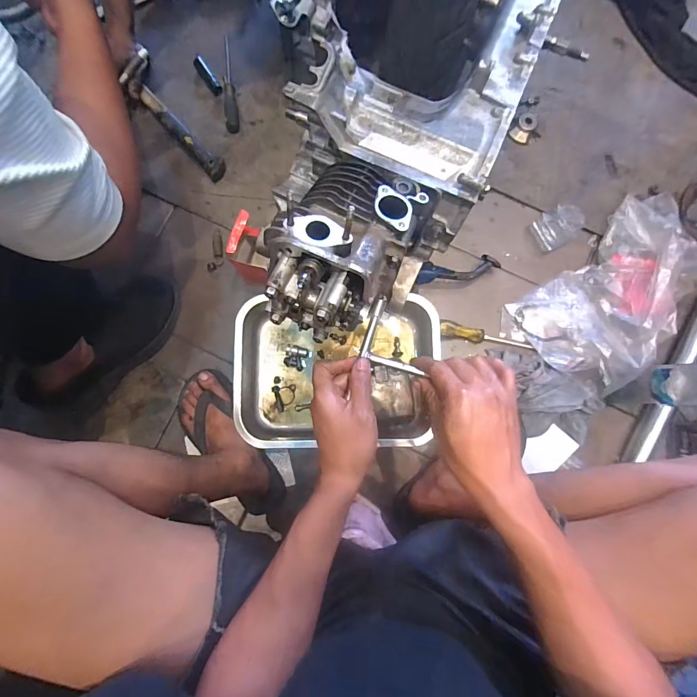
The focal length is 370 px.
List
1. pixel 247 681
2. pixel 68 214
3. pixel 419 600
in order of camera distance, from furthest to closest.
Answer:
pixel 419 600 > pixel 68 214 > pixel 247 681

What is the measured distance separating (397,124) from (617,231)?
22.16 inches

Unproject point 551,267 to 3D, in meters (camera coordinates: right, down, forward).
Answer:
(0.395, -0.157, 0.715)

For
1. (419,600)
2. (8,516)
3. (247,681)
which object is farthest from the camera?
(419,600)

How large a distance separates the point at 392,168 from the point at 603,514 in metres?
0.409

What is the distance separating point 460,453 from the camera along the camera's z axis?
30.8 centimetres

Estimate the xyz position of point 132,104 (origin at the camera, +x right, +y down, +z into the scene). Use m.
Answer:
(-0.434, -0.492, 0.738)

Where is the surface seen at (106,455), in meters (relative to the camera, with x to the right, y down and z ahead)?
(-0.222, 0.099, 0.337)

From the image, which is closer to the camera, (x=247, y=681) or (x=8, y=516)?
(x=8, y=516)

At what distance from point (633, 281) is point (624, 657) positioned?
62.6 centimetres

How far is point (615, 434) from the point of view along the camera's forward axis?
691 millimetres

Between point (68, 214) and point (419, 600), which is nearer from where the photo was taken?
point (68, 214)

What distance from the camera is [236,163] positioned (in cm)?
74.2

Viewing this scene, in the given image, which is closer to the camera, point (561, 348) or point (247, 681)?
point (247, 681)

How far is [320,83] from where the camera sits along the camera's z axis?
0.348 metres

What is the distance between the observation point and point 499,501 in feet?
0.973

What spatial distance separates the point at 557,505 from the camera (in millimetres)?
401

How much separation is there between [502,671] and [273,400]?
481 millimetres

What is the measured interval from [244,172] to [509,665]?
0.847m

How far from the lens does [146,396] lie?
674 millimetres

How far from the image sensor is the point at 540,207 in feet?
2.417

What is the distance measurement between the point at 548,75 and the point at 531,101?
7.8cm

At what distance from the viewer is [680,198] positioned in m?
0.751
